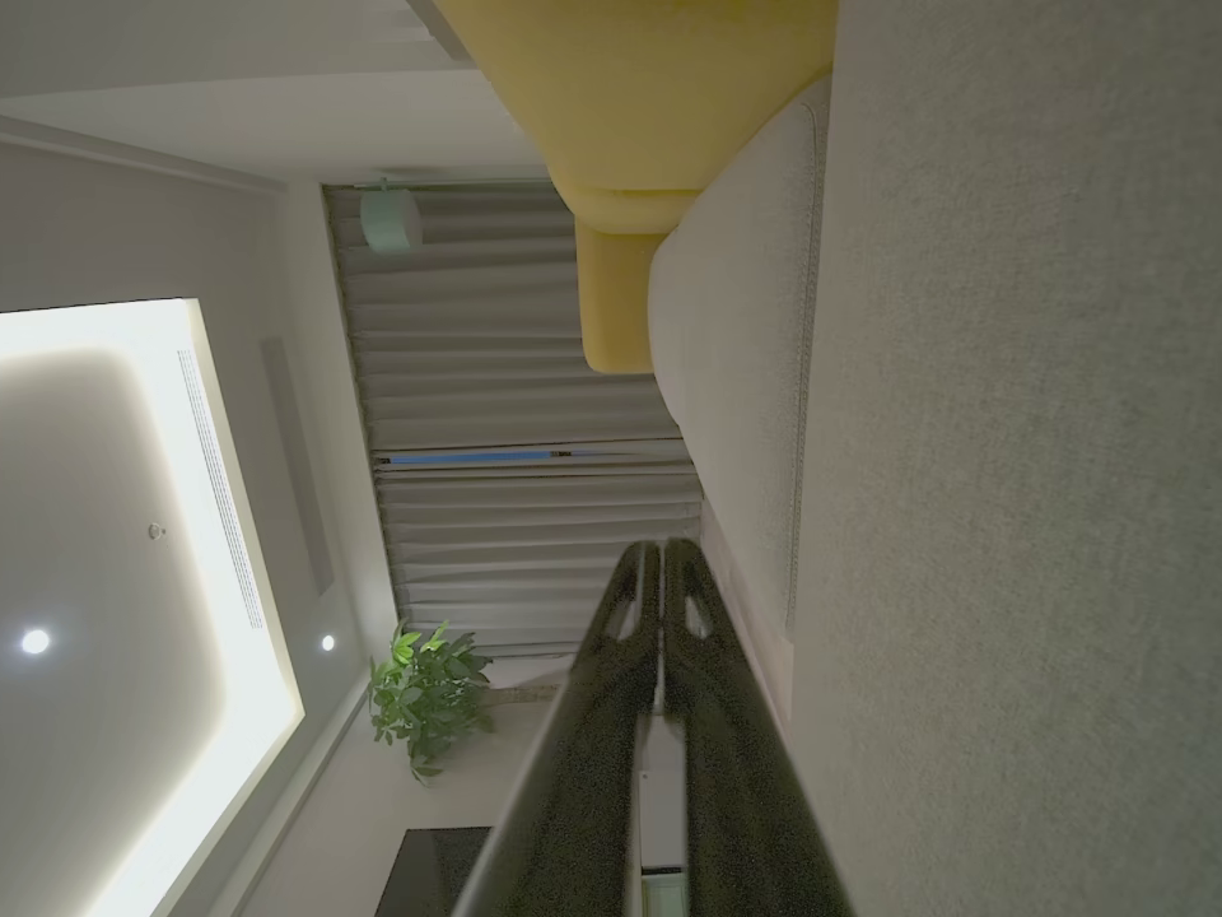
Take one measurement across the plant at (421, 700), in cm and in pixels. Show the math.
True size ≈ 70.9 cm
Edge pixels: (376, 737), (477, 656)
Size in pixels = √((477 − 376)² + (737 − 656)²) = 129 px
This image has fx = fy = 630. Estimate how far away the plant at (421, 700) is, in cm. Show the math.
Depth = focal length × true size ÷ size in pixels = 630 × 70.9 ÷ 129 = 346.3 cm
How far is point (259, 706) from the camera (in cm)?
314.7
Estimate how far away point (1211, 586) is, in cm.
12.2
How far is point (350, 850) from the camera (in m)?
2.916
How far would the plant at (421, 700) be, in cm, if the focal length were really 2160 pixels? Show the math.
Depth = focal length × true size ÷ size in pixels = 2160 × 70.9 ÷ 129 = 1187.2 cm
